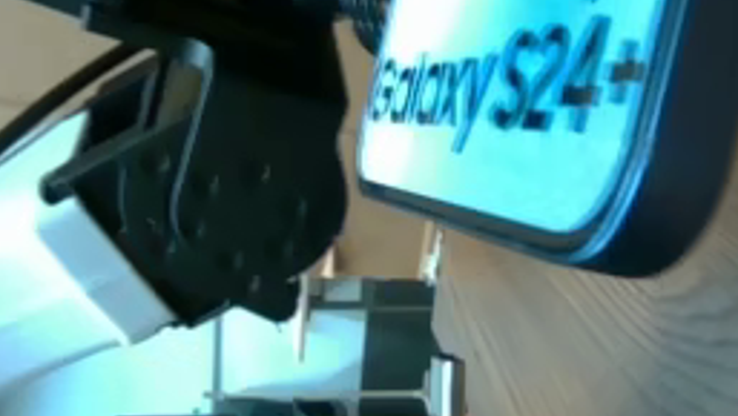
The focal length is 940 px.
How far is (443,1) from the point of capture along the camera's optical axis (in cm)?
10.7

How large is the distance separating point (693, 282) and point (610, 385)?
11.2cm

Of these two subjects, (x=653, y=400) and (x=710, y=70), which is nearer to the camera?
(x=710, y=70)

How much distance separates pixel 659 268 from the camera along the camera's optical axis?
0.065 meters

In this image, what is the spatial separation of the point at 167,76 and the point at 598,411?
35.9 cm

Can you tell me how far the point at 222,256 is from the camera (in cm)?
26.4

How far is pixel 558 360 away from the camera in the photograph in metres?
0.594

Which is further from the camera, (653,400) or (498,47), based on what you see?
(653,400)

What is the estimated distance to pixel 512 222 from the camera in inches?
2.94

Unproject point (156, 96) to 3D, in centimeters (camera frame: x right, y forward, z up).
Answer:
(-5.6, 25.9, 3.0)

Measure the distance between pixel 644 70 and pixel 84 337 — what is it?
0.247 meters

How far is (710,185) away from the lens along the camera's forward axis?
62 millimetres

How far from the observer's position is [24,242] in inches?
10.36

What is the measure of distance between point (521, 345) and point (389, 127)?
583mm

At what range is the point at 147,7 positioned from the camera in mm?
243

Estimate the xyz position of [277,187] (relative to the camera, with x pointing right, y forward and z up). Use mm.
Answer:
(-24, 257, 5)

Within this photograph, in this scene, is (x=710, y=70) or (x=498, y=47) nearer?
(x=710, y=70)

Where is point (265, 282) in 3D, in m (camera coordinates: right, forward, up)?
(-0.029, 0.270, -0.021)

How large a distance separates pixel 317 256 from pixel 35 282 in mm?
78

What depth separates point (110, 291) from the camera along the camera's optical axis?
0.272 metres

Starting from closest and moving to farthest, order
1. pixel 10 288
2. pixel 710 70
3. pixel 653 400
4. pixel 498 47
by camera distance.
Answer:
pixel 710 70, pixel 498 47, pixel 10 288, pixel 653 400

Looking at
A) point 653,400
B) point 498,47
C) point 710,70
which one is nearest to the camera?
point 710,70

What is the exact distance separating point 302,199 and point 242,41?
45 millimetres
